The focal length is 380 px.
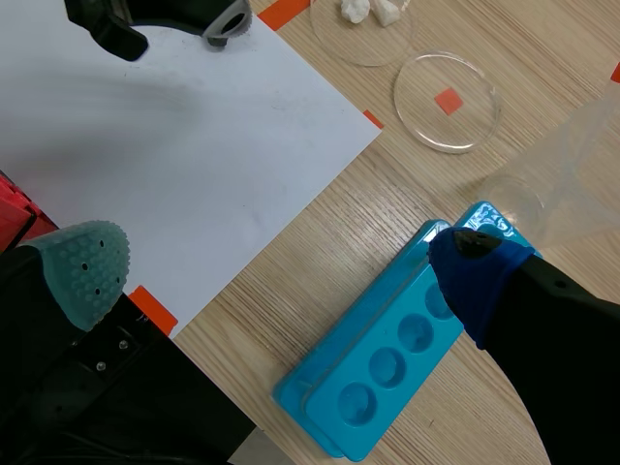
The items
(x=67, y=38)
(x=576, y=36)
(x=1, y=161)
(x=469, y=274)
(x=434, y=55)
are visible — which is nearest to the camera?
(x=469, y=274)

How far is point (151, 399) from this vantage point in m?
0.225

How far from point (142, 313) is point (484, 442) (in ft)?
0.792

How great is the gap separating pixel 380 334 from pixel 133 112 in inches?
8.77

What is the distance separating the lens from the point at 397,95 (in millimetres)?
305

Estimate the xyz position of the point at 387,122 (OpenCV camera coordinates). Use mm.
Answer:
(56, -85, 299)

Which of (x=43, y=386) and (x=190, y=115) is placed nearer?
(x=43, y=386)

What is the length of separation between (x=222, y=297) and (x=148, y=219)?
0.071 metres

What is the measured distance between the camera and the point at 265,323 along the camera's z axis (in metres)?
0.248

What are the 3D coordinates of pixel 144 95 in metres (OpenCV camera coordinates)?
(-0.122, -0.096, 0.268)

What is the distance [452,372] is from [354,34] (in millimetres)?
274

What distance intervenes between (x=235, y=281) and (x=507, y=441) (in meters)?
0.215

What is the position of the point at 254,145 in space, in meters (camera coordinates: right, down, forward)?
(-0.045, -0.061, 0.274)

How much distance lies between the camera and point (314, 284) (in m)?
0.259

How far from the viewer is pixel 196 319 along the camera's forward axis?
240 mm

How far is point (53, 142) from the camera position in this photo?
24.9 centimetres

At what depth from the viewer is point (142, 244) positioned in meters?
0.244

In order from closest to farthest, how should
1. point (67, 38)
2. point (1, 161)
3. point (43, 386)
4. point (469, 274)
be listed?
point (469, 274), point (43, 386), point (1, 161), point (67, 38)

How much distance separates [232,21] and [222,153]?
0.329 ft

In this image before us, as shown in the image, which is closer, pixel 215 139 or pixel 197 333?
pixel 197 333

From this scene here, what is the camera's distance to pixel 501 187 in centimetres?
27.9

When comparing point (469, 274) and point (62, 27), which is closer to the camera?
point (469, 274)

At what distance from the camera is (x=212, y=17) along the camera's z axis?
170mm
